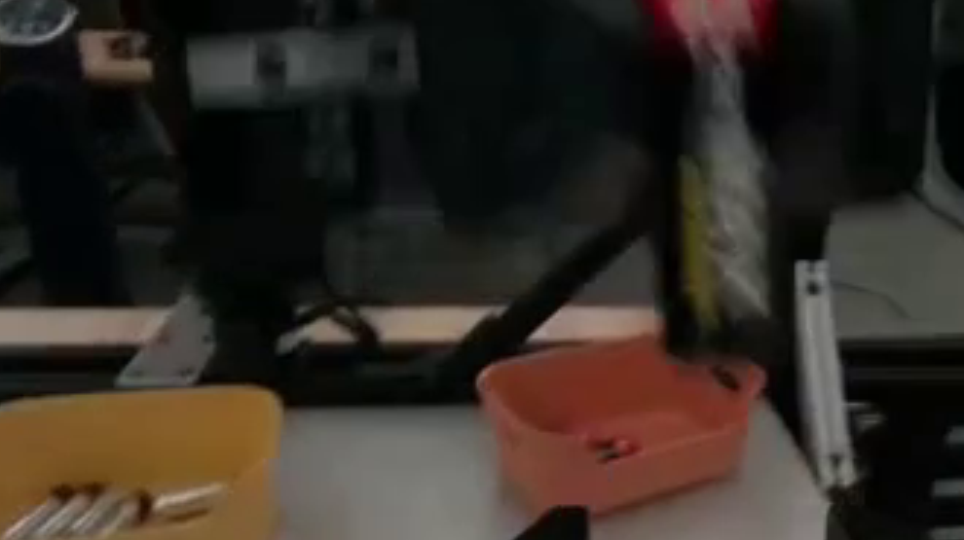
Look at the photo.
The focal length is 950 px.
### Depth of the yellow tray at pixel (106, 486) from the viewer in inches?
20.1

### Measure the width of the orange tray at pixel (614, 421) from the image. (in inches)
6.3

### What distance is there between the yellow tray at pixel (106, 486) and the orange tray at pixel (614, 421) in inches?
11.6

